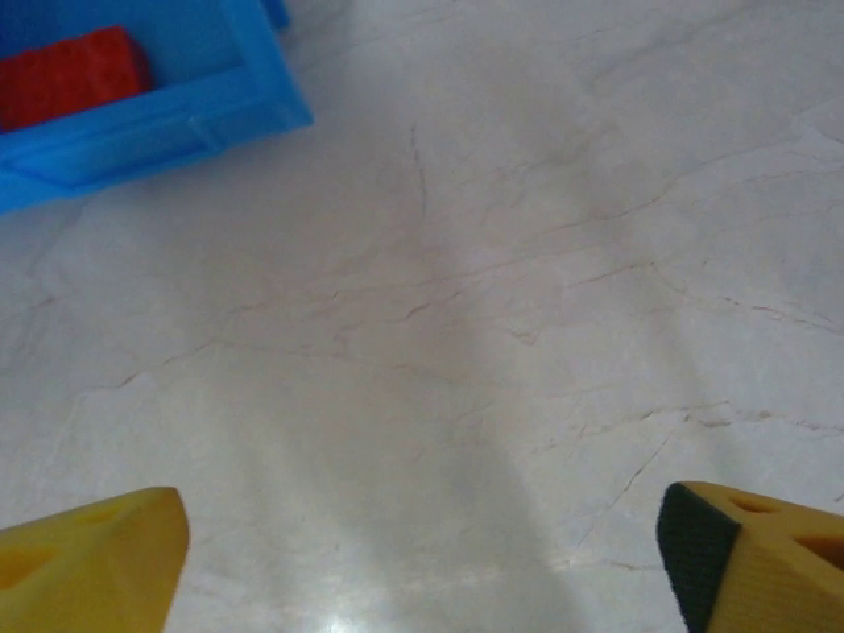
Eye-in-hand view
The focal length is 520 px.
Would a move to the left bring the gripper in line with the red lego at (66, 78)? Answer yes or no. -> yes
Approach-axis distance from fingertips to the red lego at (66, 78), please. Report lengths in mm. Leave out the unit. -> 179
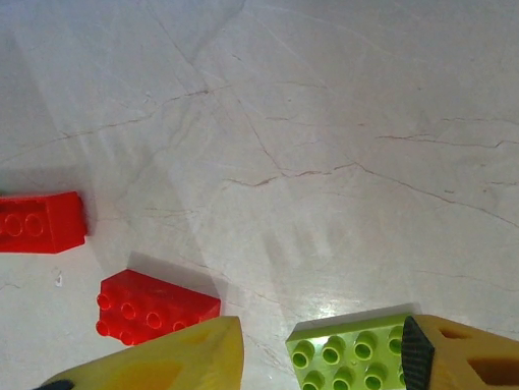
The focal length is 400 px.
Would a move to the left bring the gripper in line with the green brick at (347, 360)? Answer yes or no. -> no
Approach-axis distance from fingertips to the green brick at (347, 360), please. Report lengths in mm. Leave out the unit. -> 64
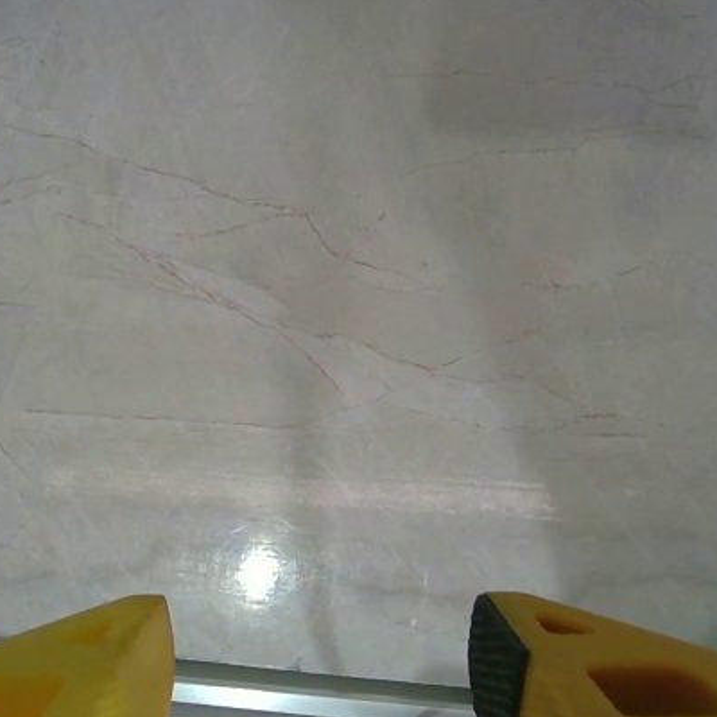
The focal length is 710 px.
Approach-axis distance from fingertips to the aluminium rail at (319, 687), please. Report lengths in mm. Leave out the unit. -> 108
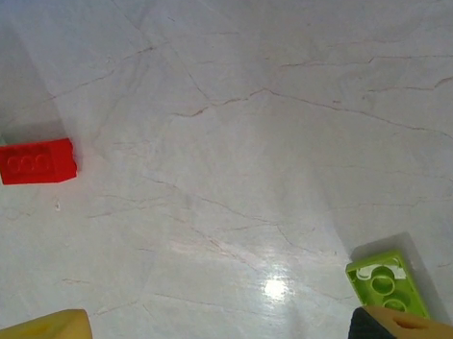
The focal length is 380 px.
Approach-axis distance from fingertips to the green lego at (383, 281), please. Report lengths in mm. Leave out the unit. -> 105
